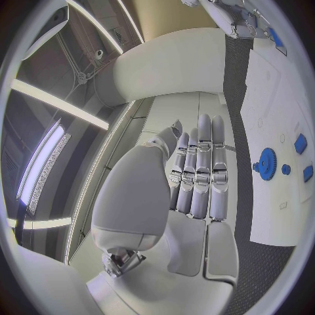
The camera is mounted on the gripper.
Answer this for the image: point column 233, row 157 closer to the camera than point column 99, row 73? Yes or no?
yes
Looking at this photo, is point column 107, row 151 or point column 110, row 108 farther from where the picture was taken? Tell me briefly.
Point column 110, row 108, I'd say.
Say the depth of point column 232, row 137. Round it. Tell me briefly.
Depth: 34 in.
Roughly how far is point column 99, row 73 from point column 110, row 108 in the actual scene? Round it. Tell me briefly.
Somewhere around 25 in.
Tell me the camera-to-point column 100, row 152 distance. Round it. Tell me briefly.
46 in or so.
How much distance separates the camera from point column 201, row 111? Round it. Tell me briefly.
Maybe 45 in.
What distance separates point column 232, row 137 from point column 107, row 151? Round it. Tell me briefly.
About 74 in apart.
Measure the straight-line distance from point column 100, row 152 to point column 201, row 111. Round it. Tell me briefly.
Roughly 62 in.
